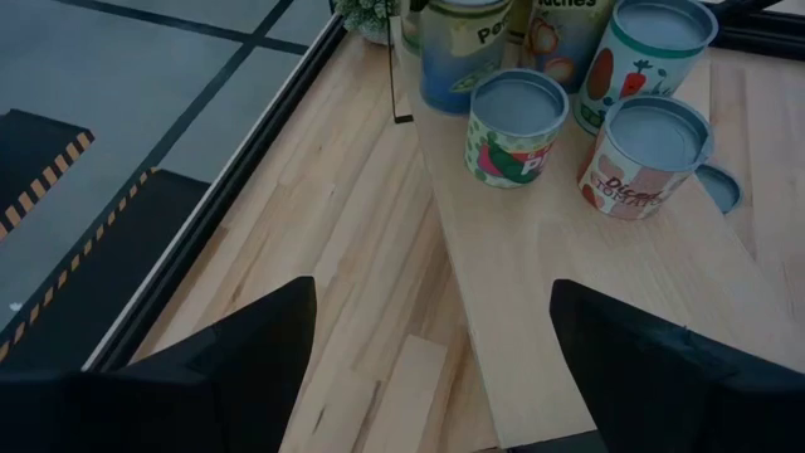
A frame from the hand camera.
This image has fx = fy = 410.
(1) To widen the gap between the blue can at (466, 24) and the vegetable-label can at (660, 32) by nudging only the vegetable-label can at (660, 32), which side of the vegetable-label can at (660, 32) do you touch, left or right, in the camera's view?
Solution: Left
(2) Which half of the photo could you skip when looking for the vegetable-label can at (660, 32), left or right?
Solution: Left
